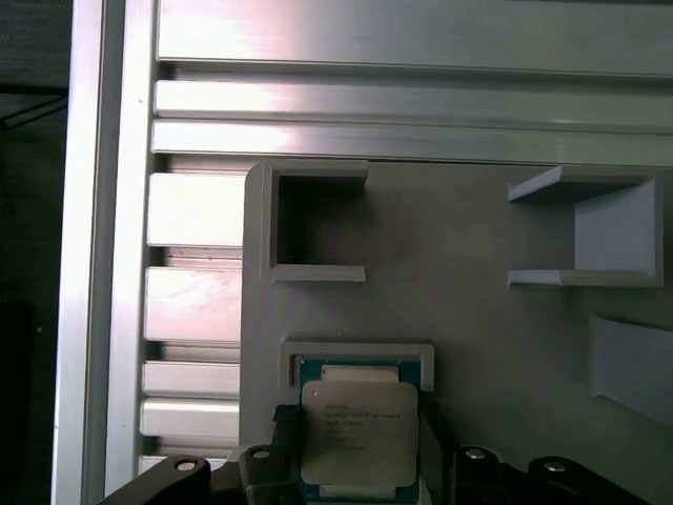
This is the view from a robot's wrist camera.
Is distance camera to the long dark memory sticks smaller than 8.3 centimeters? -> I'd need a view that shows the long dark memory sticks, and this one doesn't.
